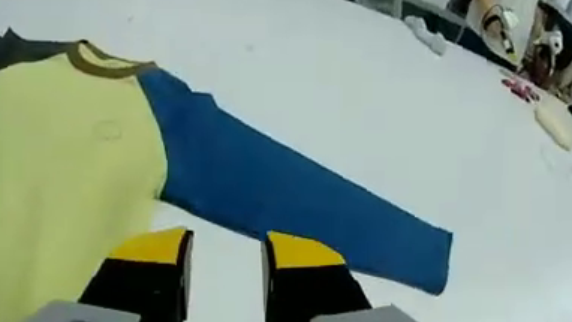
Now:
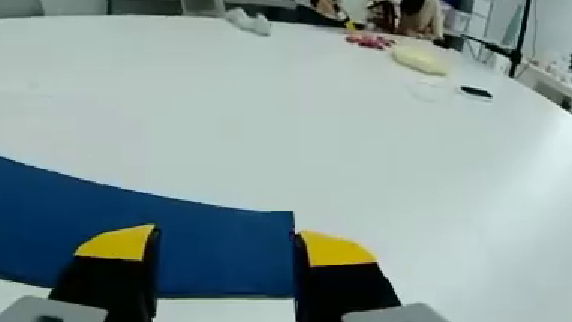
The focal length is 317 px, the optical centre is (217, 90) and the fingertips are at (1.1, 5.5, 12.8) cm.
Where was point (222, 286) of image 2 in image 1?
[392, 274]
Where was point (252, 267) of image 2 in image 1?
[414, 266]
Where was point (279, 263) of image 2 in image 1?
[435, 268]
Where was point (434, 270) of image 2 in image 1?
out of view
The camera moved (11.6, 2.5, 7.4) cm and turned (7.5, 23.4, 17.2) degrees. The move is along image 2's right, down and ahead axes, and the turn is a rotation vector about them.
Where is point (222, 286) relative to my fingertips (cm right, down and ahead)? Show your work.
Same point in image 1: (392, 274)
Lens distortion: too large to triangulate
Depth: about 18.5 cm
Right of the camera: about 0.3 cm
Down from the camera: about 13.3 cm
From the fingertips = (right, down, depth) - fingertips = (0.3, 13.3, 18.5) - (1.1, 5.5, 12.8) = (-0.8, 7.8, 5.7) cm
Is that point where the fingertips would close? no
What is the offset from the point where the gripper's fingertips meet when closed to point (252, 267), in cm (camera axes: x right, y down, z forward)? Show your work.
Same point in image 1: (414, 266)
Lens distortion: too large to triangulate
Depth: about 20.2 cm
Right of the camera: about 2.5 cm
Down from the camera: about 12.8 cm
From the fingertips = (right, down, depth) - fingertips = (2.5, 12.8, 20.2) - (1.1, 5.5, 12.8) = (1.4, 7.3, 7.4) cm
Is that point where the fingertips would close? no
